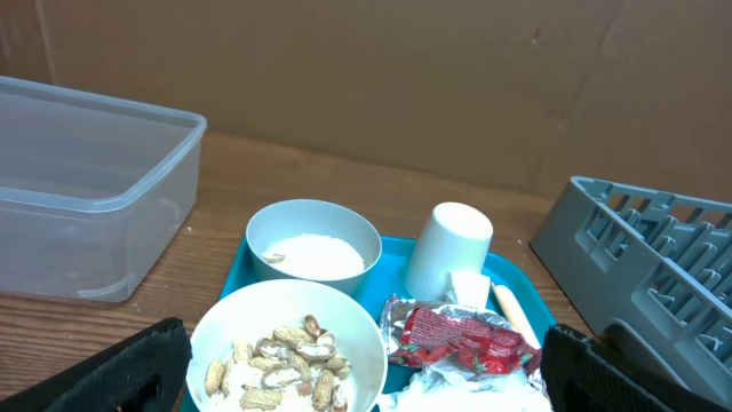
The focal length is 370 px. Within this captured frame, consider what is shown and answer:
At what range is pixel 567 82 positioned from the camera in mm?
564

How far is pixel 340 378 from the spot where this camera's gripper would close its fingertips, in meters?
0.185

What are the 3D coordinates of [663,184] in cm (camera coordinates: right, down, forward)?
(53.2, -4.0, 65.9)

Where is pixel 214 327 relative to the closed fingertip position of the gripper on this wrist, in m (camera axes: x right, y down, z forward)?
(-0.097, 0.044, 0.142)

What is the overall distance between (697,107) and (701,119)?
2.7 cm

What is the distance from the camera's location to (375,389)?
22.8cm

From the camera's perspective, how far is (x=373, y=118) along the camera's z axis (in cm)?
58.8

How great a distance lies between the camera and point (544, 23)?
20.51 inches

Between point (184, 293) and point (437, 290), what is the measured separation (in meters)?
0.219

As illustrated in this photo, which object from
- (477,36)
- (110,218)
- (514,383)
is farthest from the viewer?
(477,36)

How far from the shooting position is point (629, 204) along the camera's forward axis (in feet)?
1.585

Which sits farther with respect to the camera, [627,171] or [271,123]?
[627,171]

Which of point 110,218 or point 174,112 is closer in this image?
point 110,218

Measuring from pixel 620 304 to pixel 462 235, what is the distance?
179 mm

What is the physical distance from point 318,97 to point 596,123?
0.449 meters

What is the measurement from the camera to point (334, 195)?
506 mm

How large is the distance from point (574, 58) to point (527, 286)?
1.210ft

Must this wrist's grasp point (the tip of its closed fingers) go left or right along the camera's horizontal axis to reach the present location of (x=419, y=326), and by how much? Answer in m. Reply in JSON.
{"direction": "right", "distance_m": 0.035}

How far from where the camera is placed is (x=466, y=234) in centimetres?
32.2

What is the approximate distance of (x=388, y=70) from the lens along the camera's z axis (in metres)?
0.551

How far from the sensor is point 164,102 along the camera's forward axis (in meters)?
0.569

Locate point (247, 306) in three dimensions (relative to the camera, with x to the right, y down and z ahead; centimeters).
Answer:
(-8.3, 6.8, 25.7)

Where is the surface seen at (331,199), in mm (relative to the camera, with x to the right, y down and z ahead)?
(-48, -10, 492)

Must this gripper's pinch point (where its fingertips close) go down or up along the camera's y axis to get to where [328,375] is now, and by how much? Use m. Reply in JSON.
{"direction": "down", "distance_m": 0.080}

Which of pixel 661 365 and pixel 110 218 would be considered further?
pixel 661 365

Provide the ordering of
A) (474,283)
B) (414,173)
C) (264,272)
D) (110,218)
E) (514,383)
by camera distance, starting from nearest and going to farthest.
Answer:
(110,218) → (514,383) → (264,272) → (474,283) → (414,173)

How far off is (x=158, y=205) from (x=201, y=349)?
127mm
